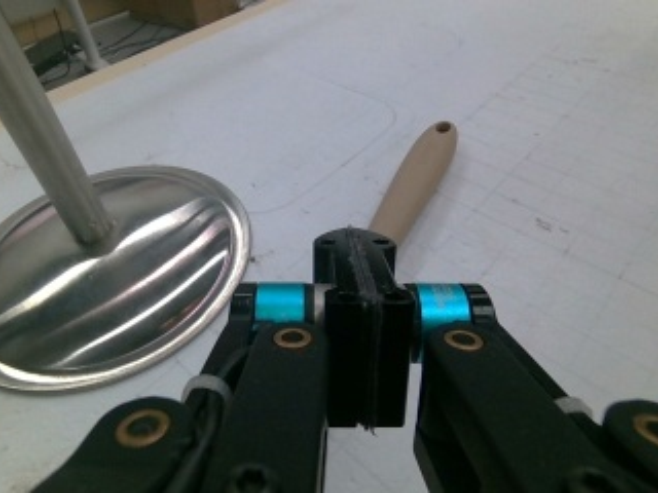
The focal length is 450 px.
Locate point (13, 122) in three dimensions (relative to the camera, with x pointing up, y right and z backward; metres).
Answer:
(0.046, -0.117, -0.158)

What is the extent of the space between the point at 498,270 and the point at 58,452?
196 millimetres

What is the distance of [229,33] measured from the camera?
1.373 ft

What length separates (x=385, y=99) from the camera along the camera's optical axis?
32.2 centimetres

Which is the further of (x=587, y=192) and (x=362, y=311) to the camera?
(x=587, y=192)

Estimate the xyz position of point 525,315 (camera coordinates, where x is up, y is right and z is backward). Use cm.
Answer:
(-2.9, 8.3, -19.3)

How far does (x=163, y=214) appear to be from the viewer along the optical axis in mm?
235

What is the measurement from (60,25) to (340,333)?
8.147 ft

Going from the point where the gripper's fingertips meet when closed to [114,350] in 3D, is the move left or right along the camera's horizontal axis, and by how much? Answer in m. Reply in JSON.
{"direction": "left", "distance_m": 0.094}

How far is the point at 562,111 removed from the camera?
11.86 inches

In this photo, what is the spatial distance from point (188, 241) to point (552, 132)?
0.756 ft

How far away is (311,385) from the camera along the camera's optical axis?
55 millimetres

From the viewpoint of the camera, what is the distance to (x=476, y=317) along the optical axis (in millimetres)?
75

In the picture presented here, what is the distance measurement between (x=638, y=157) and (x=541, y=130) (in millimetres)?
54

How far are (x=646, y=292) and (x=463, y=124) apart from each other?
0.147 meters

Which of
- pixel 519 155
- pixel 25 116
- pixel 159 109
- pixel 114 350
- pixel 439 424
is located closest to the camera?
pixel 439 424

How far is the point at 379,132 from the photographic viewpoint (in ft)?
0.957

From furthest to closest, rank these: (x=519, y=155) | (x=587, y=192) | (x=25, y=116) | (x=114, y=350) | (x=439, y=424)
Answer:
1. (x=519, y=155)
2. (x=587, y=192)
3. (x=114, y=350)
4. (x=25, y=116)
5. (x=439, y=424)

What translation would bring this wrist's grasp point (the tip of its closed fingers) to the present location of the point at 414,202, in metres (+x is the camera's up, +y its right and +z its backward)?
(0.030, 0.038, -0.111)

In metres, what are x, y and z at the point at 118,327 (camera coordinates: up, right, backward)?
(-0.035, -0.091, -0.189)

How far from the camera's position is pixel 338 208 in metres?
0.244

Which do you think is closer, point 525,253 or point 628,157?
point 525,253

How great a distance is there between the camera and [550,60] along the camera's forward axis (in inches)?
13.88

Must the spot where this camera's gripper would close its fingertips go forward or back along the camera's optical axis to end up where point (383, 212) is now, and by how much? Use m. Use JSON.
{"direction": "forward", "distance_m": 0.103}

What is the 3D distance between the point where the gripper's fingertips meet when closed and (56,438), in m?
0.133

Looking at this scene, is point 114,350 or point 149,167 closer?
point 114,350
